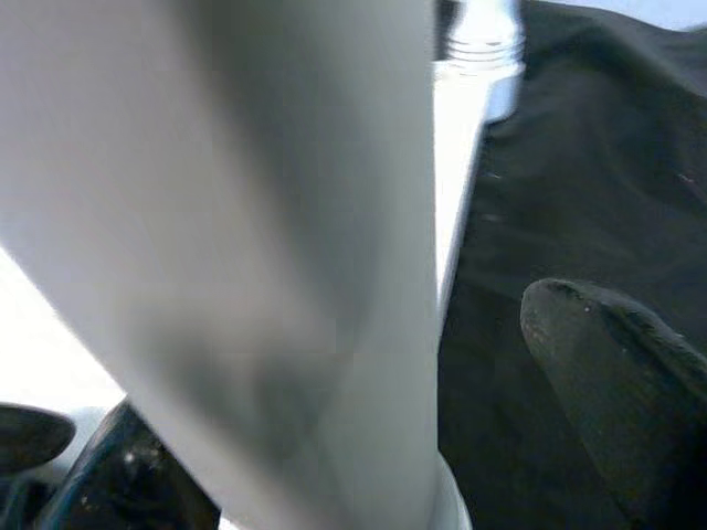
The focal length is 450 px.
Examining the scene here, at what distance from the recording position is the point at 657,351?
6.8cm

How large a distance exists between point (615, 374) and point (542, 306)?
0.70 inches

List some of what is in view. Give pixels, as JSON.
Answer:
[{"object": "leg", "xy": [277, 243]}]

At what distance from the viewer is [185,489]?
69 millimetres

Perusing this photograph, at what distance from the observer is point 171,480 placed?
0.07 metres

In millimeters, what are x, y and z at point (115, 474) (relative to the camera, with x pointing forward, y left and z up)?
(61, 33, -29)

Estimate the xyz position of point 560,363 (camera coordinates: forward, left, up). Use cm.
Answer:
(8.3, -3.8, -1.9)

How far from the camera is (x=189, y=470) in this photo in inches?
2.96

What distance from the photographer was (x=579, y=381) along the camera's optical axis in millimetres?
79

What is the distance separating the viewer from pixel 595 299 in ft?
0.25

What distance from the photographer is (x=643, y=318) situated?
7.2 centimetres

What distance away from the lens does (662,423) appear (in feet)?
0.22

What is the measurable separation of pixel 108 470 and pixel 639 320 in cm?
8.2
